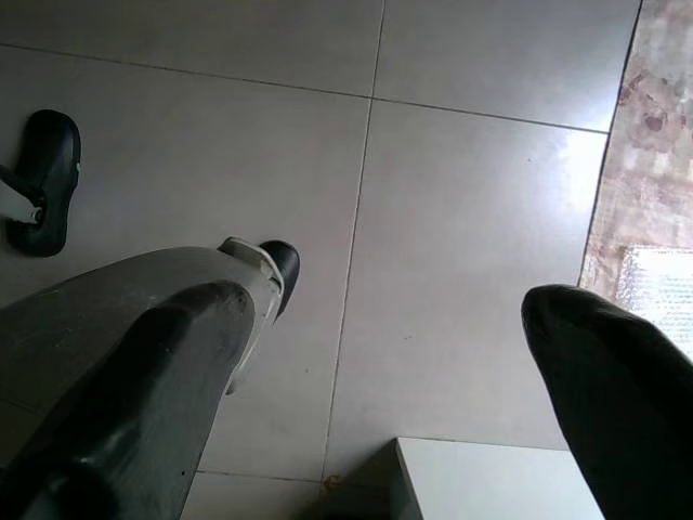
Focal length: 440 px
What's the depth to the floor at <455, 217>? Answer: around 65.5cm
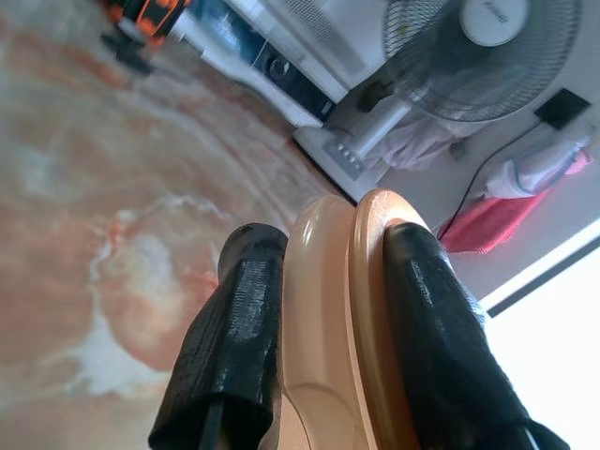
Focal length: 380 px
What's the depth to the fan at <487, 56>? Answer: around 75.8cm
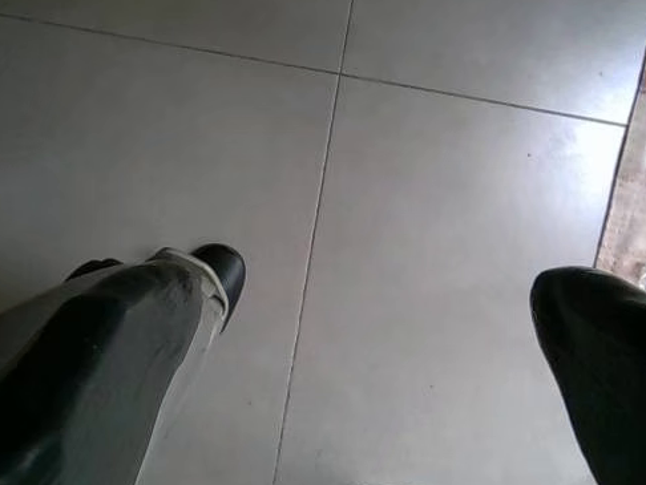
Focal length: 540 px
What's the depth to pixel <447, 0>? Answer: around 61.9cm
